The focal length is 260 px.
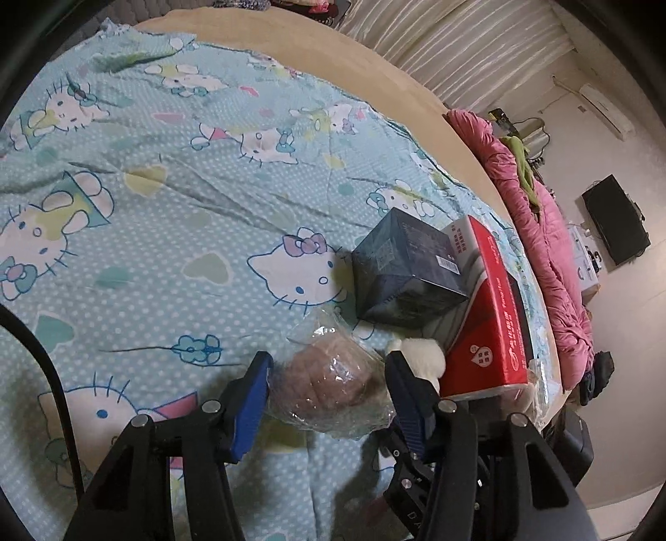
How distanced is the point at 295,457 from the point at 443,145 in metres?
0.805

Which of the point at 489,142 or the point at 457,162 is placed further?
the point at 489,142

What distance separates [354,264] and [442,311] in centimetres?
9.3

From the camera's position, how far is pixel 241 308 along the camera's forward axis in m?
0.157

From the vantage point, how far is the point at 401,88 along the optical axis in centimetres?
73.5

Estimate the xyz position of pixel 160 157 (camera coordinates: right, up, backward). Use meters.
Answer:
(-0.140, 0.111, -0.155)

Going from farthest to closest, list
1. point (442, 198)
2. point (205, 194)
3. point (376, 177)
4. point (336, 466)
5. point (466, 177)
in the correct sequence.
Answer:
1. point (466, 177)
2. point (442, 198)
3. point (376, 177)
4. point (205, 194)
5. point (336, 466)

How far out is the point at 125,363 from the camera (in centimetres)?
10.4

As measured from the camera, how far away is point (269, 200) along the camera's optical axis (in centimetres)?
20.5

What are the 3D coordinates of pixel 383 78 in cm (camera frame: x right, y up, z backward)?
(19.2, 77.4, -67.3)

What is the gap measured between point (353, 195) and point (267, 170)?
10.7 cm

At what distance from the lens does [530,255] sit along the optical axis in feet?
2.369

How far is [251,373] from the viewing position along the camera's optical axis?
3.89 inches

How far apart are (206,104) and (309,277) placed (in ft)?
0.765

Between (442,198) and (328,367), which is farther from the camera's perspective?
(442,198)

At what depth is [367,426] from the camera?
115 mm

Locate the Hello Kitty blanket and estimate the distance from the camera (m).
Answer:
[167,208], 0.149 m

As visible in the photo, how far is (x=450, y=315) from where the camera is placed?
8.62 inches
